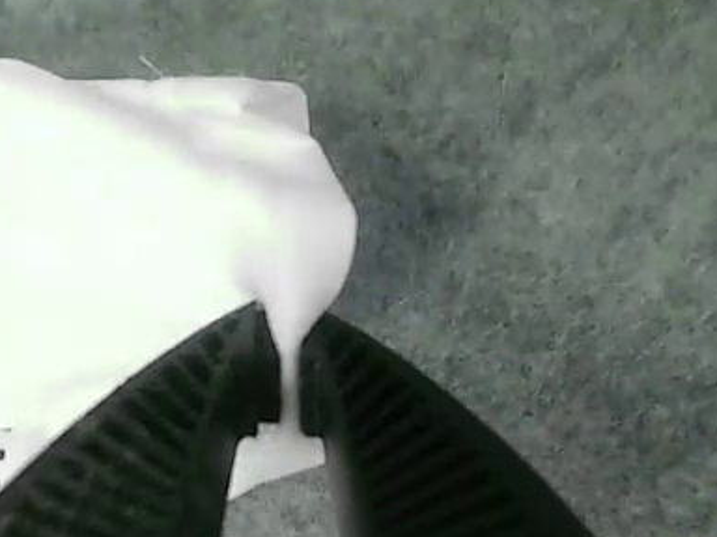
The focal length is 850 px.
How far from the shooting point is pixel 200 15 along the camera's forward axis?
0.150 meters

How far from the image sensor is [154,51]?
15.2cm

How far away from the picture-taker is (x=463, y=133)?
0.161 meters

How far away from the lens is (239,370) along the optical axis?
118 mm

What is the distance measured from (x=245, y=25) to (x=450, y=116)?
42 millimetres

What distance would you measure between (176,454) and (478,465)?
0.035 meters

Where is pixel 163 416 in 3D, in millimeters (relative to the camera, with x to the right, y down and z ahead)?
(-24, 18, 105)

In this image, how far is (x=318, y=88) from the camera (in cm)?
15.7

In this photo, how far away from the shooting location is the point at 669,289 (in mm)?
177

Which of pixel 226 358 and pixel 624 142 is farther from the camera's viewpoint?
pixel 624 142

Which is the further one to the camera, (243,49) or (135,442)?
(243,49)

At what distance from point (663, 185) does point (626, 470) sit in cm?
6.8

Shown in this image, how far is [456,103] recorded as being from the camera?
0.159 metres

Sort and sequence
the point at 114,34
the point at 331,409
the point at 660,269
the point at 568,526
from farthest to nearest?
the point at 660,269 → the point at 114,34 → the point at 331,409 → the point at 568,526

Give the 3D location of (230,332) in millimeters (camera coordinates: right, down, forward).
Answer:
(-19, 9, 124)

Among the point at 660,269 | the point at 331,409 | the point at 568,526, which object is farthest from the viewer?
the point at 660,269

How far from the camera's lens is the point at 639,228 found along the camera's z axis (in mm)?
171

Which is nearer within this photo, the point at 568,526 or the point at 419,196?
the point at 568,526

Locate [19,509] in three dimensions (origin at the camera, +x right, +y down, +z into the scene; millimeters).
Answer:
(-35, 25, 89)

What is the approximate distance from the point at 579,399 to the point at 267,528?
0.076 m

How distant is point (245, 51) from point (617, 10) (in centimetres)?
6.8

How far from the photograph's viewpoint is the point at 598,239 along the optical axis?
0.564 feet
